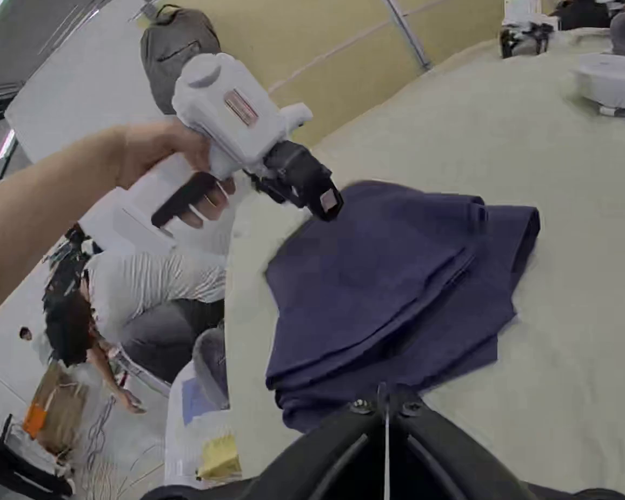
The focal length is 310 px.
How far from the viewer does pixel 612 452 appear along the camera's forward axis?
3.16 inches

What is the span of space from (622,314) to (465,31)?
5.212ft

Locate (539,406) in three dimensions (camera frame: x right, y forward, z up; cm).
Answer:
(12.9, 13.1, -9.6)

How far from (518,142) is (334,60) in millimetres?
1077

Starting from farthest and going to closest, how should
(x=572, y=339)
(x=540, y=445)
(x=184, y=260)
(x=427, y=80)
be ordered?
1. (x=184, y=260)
2. (x=427, y=80)
3. (x=572, y=339)
4. (x=540, y=445)

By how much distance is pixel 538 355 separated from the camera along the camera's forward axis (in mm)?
152

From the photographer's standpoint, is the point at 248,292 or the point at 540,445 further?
the point at 248,292

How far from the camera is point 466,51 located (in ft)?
3.13

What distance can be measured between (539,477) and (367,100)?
138.2 centimetres

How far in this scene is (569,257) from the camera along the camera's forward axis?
7.09 inches

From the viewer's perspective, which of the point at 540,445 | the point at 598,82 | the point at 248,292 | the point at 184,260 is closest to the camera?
the point at 540,445

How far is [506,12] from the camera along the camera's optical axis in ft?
1.83

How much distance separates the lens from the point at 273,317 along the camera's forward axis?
0.38 m

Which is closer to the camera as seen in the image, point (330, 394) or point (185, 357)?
point (330, 394)

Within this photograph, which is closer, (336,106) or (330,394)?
(330,394)

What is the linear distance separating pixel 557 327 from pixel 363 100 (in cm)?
129.3

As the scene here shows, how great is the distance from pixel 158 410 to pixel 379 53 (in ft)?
6.19

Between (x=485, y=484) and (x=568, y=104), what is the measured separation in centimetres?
51.0

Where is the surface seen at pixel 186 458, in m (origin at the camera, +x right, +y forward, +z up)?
(-0.251, 0.454, -0.364)

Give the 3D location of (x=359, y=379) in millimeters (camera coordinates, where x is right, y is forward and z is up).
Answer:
(32, 211, -95)

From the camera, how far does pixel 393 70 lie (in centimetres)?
119.5

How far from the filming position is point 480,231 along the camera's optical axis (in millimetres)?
231

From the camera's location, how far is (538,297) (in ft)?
0.59
